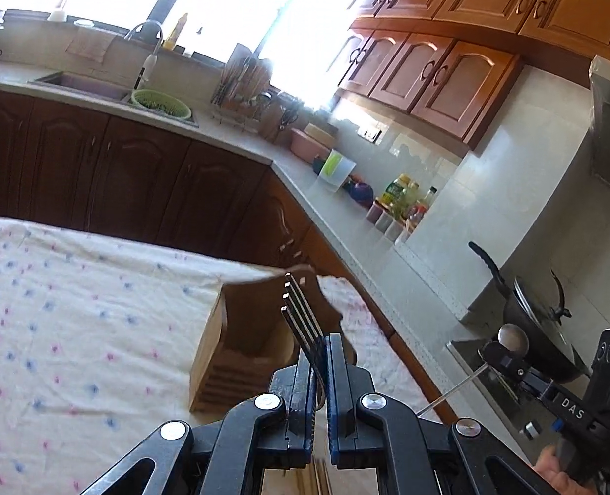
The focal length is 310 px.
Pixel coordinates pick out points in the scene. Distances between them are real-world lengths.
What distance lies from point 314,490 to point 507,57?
4.196 ft

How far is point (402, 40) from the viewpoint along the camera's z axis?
1.169 meters

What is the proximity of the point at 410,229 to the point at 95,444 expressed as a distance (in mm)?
1087

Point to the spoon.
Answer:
[514,337]

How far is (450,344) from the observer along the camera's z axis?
0.621 metres

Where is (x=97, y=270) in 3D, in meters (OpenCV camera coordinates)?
(-0.303, 0.029, 0.372)

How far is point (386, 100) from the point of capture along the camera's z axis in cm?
119.1

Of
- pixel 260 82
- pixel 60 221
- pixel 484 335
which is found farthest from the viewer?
pixel 260 82

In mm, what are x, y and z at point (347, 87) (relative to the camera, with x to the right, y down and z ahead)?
(214, -842, 1445)

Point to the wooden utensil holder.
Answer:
(233,337)

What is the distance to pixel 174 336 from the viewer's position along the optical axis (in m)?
0.365

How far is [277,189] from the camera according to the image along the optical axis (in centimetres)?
119.0

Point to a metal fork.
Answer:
(300, 312)

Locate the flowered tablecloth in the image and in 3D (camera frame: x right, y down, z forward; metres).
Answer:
(60,317), at (-0.300, 0.079, 0.278)

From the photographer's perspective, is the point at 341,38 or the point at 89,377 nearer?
the point at 89,377

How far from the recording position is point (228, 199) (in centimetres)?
132.0

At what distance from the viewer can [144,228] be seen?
4.021 ft

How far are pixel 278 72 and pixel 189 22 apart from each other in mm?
670

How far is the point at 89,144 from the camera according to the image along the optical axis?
0.911 metres

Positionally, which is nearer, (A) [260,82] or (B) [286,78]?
(A) [260,82]

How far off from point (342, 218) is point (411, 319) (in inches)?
19.37
